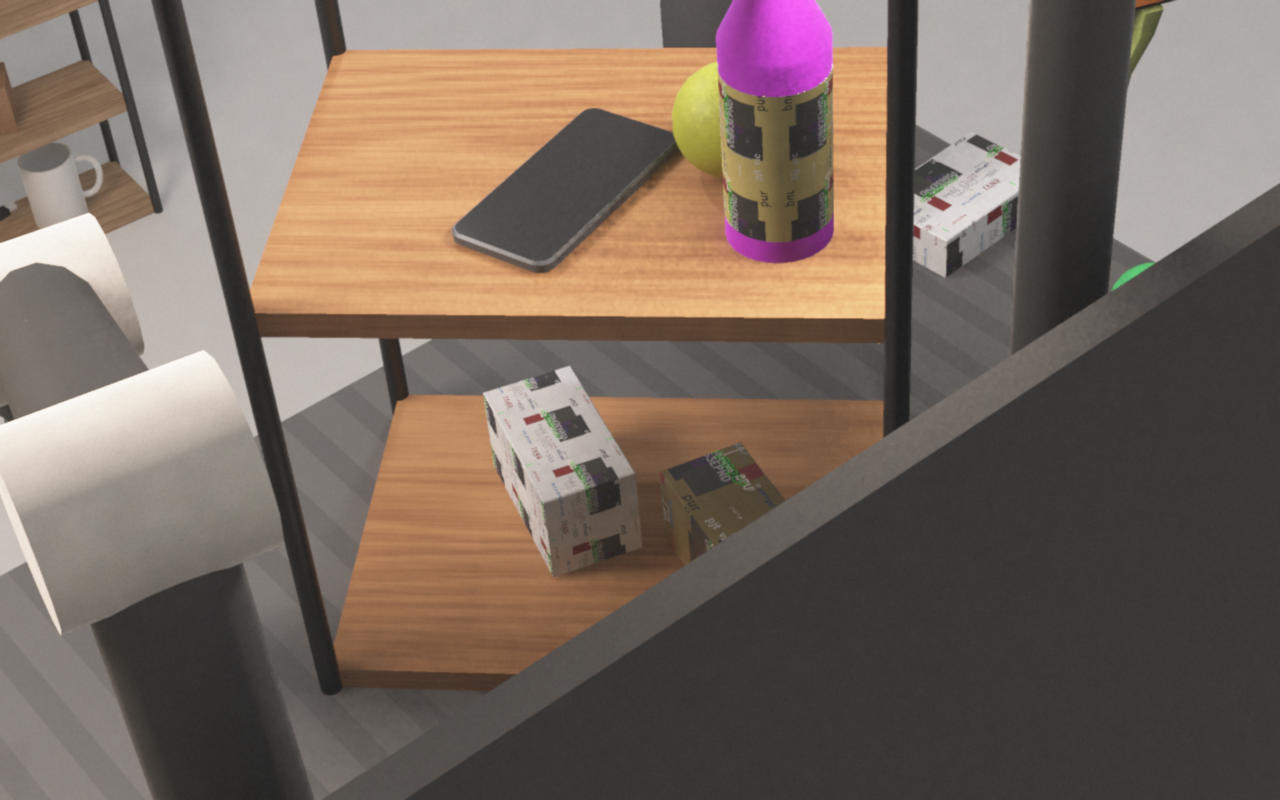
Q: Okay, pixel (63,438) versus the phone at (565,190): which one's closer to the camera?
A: pixel (63,438)
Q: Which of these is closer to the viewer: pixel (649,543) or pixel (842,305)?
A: pixel (842,305)
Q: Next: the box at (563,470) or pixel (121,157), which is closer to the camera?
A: the box at (563,470)
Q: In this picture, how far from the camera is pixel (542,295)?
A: around 1.22 m
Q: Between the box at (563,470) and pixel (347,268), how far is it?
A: around 0.26 m
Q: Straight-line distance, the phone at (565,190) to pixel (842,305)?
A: around 0.19 m
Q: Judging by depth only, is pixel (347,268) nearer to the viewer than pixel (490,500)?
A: yes
